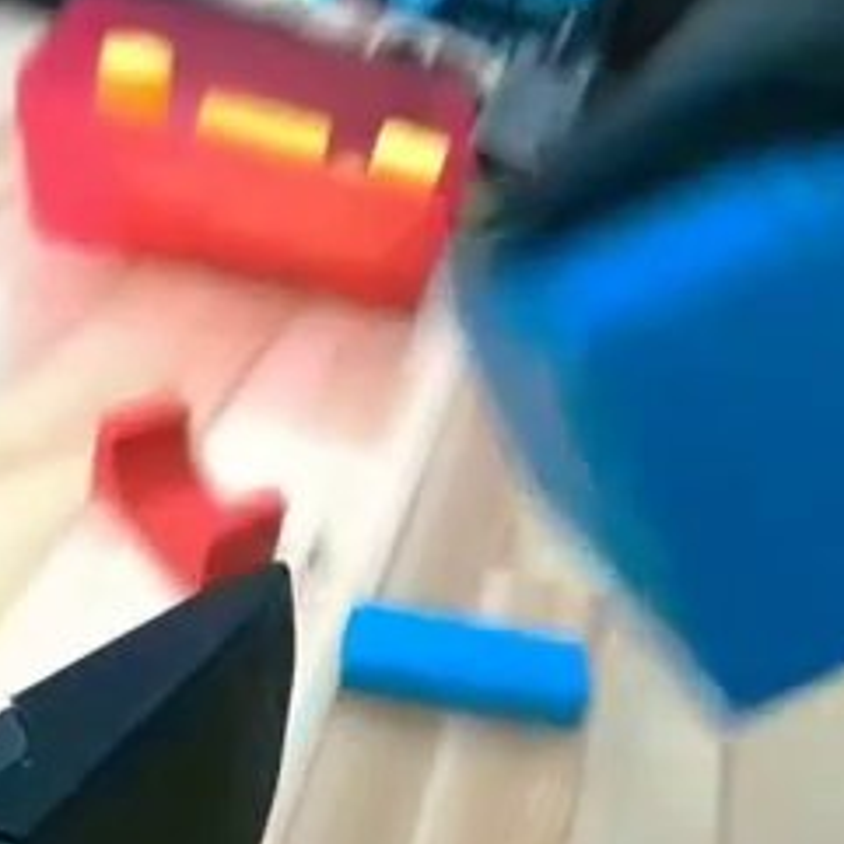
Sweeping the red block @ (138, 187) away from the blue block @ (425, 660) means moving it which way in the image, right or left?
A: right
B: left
B
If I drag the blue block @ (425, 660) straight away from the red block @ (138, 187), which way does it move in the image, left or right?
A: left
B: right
B
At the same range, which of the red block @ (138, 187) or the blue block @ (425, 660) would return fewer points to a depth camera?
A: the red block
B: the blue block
B
